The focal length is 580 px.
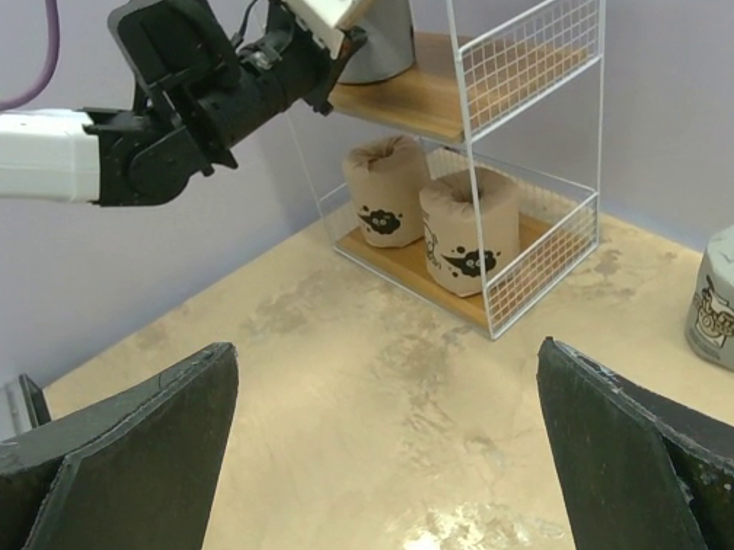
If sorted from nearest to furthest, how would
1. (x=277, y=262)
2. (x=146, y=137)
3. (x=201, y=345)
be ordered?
(x=146, y=137) → (x=201, y=345) → (x=277, y=262)

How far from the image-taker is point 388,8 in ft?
1.841

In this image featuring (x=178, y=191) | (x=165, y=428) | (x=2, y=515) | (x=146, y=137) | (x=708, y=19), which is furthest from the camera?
(x=708, y=19)

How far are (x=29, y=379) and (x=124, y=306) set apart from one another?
15.3cm

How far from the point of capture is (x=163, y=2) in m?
0.381

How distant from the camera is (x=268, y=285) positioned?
2.633ft

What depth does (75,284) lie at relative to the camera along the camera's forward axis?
76.4cm

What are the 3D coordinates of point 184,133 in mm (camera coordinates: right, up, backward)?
(-132, 103, -421)

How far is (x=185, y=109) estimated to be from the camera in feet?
1.381

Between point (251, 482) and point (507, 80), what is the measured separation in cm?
45.9

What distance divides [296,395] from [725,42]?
0.559 metres

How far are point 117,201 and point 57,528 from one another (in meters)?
0.382

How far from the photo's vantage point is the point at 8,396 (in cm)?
75.4

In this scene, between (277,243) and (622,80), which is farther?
(277,243)

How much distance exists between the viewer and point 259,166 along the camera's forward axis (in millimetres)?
847

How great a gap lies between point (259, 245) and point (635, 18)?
0.589 m

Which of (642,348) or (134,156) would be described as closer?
(134,156)

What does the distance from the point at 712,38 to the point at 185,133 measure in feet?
1.614

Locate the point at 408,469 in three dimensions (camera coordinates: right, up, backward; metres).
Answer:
(0.039, -0.183, -0.536)

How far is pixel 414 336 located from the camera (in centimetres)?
66.2

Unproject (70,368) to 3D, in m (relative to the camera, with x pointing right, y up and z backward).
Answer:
(-0.415, -0.132, -0.811)

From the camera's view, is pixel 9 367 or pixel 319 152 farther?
pixel 319 152

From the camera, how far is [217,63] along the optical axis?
16.38 inches
